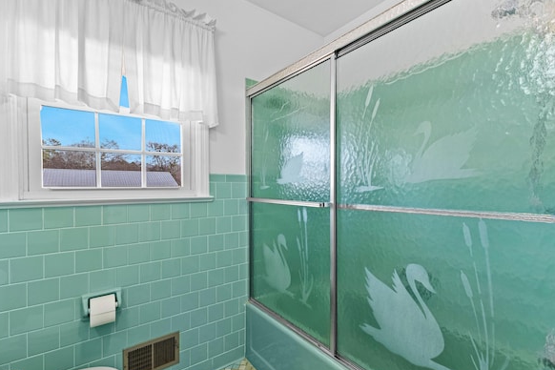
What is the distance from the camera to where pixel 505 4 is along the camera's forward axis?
33.2 inches

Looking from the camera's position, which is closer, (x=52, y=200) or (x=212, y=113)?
(x=52, y=200)

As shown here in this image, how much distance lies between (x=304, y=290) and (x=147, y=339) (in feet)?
3.10

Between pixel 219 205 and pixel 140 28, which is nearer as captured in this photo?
pixel 140 28

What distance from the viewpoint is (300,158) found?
156 cm

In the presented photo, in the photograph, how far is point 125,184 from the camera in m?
1.53

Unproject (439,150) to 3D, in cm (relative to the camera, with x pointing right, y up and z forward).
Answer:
(56, 12, 98)

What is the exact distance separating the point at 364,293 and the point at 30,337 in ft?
5.08

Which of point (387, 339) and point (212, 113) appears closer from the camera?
point (387, 339)

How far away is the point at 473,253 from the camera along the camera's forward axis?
3.00ft

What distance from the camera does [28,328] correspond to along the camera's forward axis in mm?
1240

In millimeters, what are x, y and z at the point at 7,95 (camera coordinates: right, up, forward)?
(-1177, 388, 1172)

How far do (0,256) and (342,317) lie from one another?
157 centimetres

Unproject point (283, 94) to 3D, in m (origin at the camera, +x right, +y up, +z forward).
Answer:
(0.04, 0.55, 1.71)

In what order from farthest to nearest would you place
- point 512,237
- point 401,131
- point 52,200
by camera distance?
1. point 52,200
2. point 401,131
3. point 512,237

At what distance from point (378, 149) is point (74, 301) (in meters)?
1.61

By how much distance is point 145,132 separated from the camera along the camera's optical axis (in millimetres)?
1609

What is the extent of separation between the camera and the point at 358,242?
4.12 ft

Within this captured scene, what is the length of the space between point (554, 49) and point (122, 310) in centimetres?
203

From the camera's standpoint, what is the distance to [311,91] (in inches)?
59.1

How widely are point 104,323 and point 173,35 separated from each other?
160 centimetres

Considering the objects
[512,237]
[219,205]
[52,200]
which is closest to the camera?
[512,237]

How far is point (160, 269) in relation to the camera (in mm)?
1606
